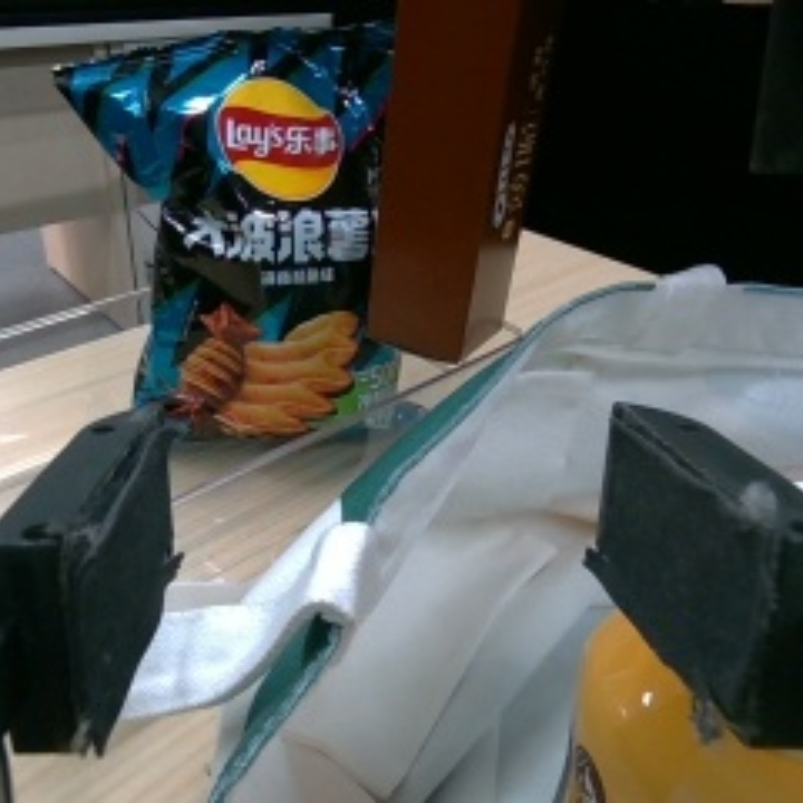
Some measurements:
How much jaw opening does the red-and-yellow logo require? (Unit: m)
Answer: ~0.055 meters.
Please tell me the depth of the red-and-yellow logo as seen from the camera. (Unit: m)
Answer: ~0.310 meters.
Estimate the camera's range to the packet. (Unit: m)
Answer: ~0.302 meters.
